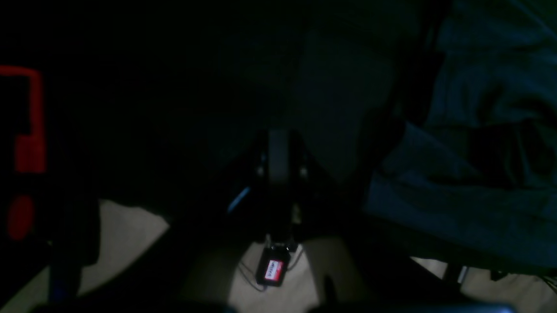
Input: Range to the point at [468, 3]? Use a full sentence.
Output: The point at [468, 3] sits 0.204 metres from the camera.
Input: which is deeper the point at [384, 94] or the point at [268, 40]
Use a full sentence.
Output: Of the point at [384, 94] and the point at [268, 40], the one sitting further away is the point at [384, 94].
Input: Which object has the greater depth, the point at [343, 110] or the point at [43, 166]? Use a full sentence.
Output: Of the pair the point at [343, 110] and the point at [43, 166], the one farther out is the point at [343, 110].
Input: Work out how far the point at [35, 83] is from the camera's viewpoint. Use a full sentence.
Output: Looking through the camera, the point at [35, 83] is about 0.132 metres away.
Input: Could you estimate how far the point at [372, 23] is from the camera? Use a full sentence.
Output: Seen from the camera, the point at [372, 23] lies at a depth of 0.188 metres.
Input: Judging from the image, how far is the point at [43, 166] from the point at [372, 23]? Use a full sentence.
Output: Taking depth into account, the point at [43, 166] and the point at [372, 23] are 0.223 metres apart.
